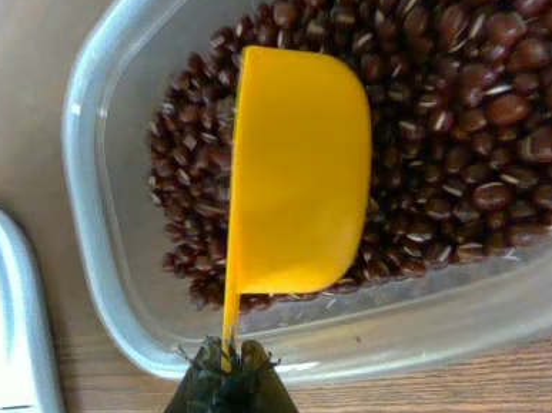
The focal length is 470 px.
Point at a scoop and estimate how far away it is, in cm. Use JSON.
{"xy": [301, 138], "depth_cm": 10.0}
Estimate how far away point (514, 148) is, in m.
0.102
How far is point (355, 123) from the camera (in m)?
0.106
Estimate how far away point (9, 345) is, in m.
0.331
